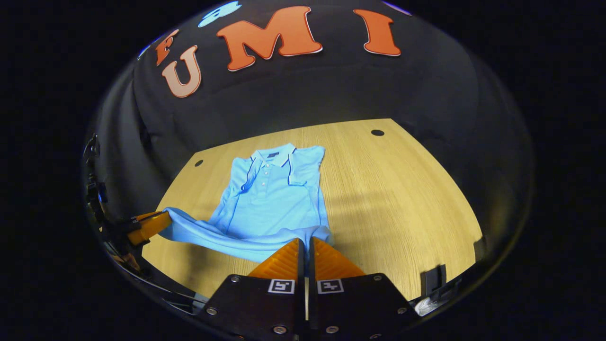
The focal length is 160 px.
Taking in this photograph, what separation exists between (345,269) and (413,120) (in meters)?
0.772

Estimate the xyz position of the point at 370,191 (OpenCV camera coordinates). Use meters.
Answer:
(0.155, 0.045, 0.326)

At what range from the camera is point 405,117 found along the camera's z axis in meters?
0.543

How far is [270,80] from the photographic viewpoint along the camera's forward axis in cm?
45.5

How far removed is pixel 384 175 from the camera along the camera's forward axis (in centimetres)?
35.3

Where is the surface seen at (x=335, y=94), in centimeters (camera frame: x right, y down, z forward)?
(12.3, -35.2, 50.4)

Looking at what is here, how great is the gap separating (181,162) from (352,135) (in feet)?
2.849

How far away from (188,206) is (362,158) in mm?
593

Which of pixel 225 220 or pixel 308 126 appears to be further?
pixel 308 126

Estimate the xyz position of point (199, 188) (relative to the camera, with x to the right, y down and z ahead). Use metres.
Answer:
(-0.385, 0.058, 0.461)

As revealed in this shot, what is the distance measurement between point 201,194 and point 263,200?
0.261 m

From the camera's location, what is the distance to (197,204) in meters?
0.395

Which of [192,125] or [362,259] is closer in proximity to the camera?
[362,259]

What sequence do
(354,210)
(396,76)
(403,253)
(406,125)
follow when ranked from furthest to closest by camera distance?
(406,125)
(396,76)
(354,210)
(403,253)

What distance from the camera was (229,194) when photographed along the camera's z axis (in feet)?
1.275

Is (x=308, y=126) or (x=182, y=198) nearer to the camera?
(x=182, y=198)

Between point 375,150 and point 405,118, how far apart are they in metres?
0.347

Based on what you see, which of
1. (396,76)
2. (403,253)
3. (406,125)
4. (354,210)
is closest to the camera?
(403,253)

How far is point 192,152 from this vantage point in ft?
2.345

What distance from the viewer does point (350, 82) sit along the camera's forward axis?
453 millimetres

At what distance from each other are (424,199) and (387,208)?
0.107 meters

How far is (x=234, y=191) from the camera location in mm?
391

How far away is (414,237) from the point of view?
21.1 cm
